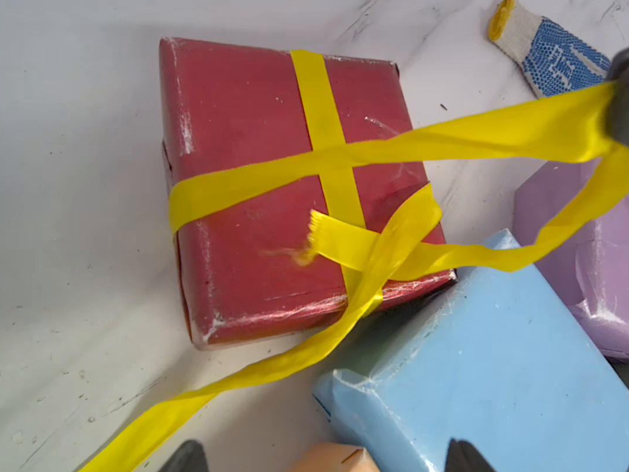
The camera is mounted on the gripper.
To bring the red box seen at x=234, y=121 to the blue box seen at x=480, y=365, is the motion to the right or to the left in the image?
a) right b) left
a
Compared with the blue box seen at x=480, y=365, is the red box seen at x=234, y=121 down or up in the picture?
a) up b) down
a
In the direction the gripper is pointing, would moving 8 inches take the fingertips beyond the blue box seen at x=480, y=365?
a) Yes b) No
a
